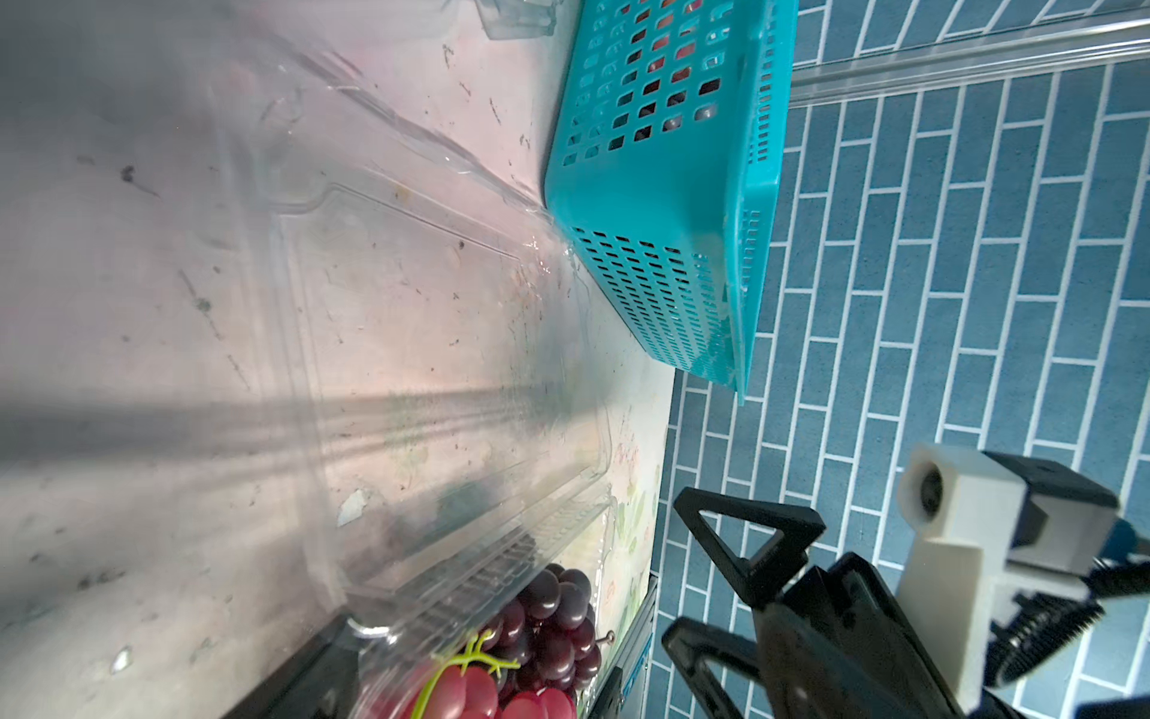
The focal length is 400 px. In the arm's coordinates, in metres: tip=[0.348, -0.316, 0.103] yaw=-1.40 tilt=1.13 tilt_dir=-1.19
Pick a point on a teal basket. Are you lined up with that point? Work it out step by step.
Teal basket: pixel (665, 163)
Where the gripper would land if lowered straight down: (325, 517)
Error right in the image ≈ 0.111 m
Error up in the image ≈ 0.111 m
Image right, in the arm's axes = (cos(yaw), sin(yaw)) = (cos(-1.40), sin(-1.40)) = (0.170, -0.985)
Image up, in the arm's axes = (-sin(yaw), cos(yaw)) = (0.985, 0.170)
Move = error right × image right + error up × image up = 0.111 × (0.170, -0.985) + 0.111 × (0.985, 0.170) = (0.128, -0.090) m
Goal = tip + move = (0.348, -0.316) + (0.128, -0.090) = (0.476, -0.406) m
Length of the move = √(0.128² + (-0.090)²) = 0.156 m
Lined up (within 0.02 m)? 0.156 ≥ 0.02, so no
